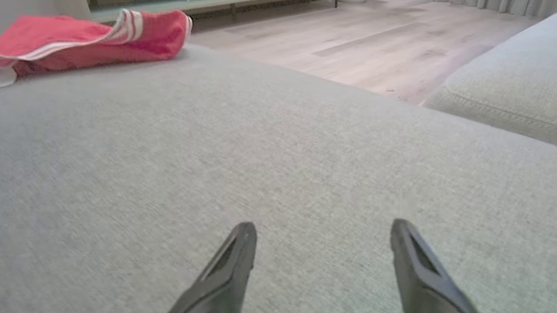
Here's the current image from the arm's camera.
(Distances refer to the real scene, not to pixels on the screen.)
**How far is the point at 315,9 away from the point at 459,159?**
Estimated: 2954 mm.

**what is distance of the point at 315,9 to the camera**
It's about 2902 mm away.

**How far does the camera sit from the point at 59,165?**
Maybe 231 mm.

